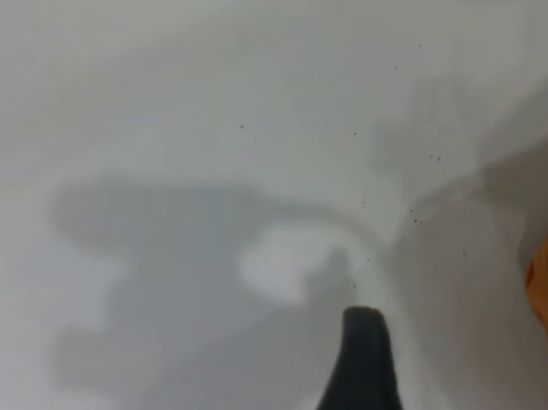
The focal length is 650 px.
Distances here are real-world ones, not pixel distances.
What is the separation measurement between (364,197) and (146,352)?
0.439 ft

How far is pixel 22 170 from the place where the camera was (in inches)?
12.65

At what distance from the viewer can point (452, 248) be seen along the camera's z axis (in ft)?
1.104

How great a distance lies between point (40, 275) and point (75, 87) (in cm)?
9.4

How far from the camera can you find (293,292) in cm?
32.8

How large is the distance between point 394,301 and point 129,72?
7.01 inches

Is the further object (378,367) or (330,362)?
(330,362)

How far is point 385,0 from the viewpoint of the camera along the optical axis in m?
0.344

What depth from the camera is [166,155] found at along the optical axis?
1.075 feet

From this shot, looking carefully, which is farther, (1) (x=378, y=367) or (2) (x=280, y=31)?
(2) (x=280, y=31)

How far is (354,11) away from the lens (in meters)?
0.342

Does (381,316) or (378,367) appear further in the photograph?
(381,316)

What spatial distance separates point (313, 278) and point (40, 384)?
0.459ft

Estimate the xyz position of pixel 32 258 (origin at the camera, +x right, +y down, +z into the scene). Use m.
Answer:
(-0.116, 0.026, 0.318)

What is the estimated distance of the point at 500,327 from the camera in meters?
0.336

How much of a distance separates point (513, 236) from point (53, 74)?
249mm

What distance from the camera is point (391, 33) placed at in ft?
1.125

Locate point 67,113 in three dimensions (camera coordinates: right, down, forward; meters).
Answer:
(-0.102, -0.045, 0.326)

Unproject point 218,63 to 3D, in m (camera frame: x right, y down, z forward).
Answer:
(-0.028, -0.073, 0.334)

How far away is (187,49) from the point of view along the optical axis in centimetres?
33.4

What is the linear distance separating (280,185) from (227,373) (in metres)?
0.098
